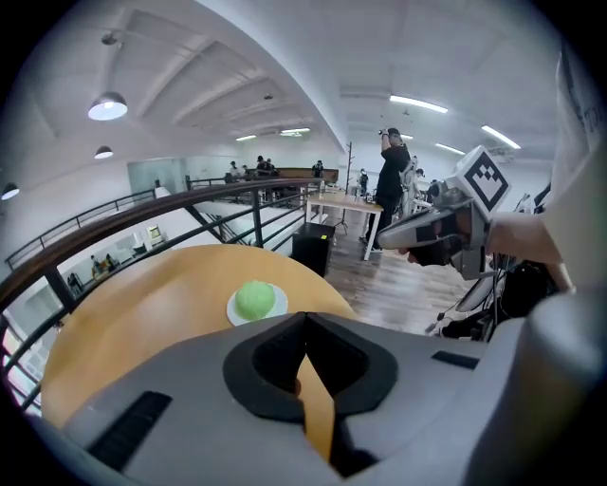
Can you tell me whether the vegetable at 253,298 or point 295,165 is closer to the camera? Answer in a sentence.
Comparing how far the vegetable at 253,298 and point 295,165 are from the camera, the nearer is the vegetable at 253,298.
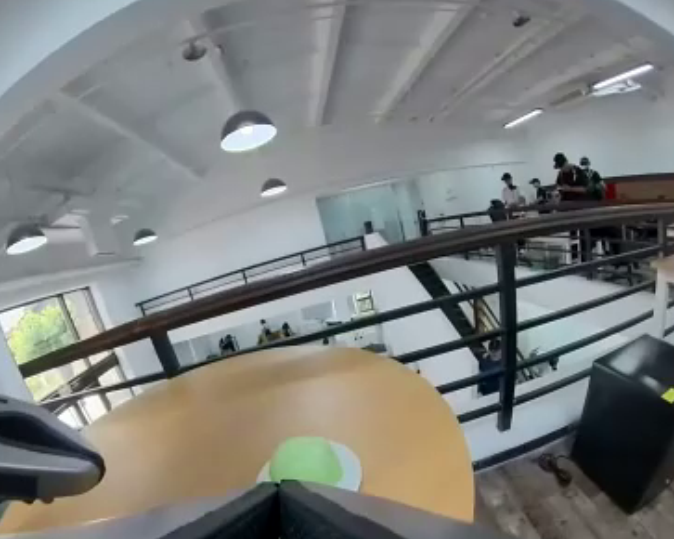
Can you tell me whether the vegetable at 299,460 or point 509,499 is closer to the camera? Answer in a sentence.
Comparing how far the vegetable at 299,460 and point 509,499 are from the camera, the nearer is the vegetable at 299,460.
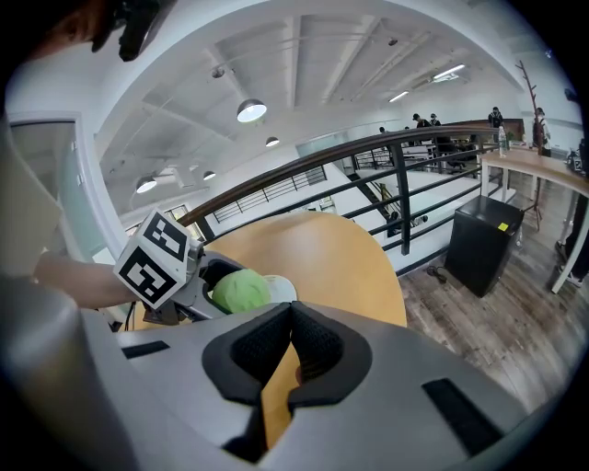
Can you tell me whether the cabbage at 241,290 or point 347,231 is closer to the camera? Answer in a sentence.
Comparing how far the cabbage at 241,290 and point 347,231 are from the camera, the nearer is the cabbage at 241,290.
